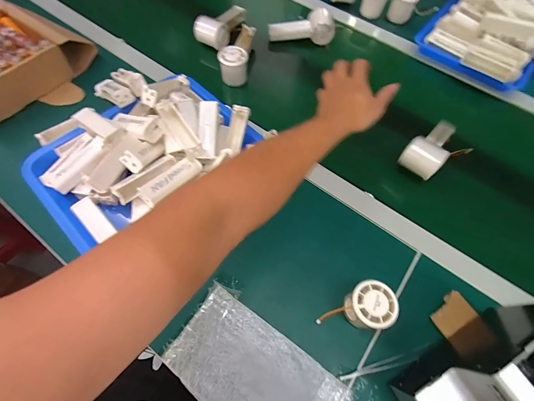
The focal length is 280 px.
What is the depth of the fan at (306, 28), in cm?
67.2
